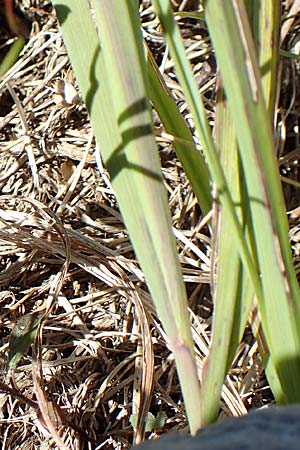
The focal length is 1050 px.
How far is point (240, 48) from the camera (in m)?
0.33
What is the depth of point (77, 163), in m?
0.53
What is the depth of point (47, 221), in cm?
48.6
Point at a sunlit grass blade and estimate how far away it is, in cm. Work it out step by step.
Pixel: (227, 271)
Opposite edges: (212, 421), (218, 82)
Span in the image = sqrt((218 - 212)**2 + (421 - 82)**2) = 339 px
Actual span ~ 11.5 cm
Distance = focal length * actual span / span in the image = 1050 * 11.5 / 339 = 35.6 cm
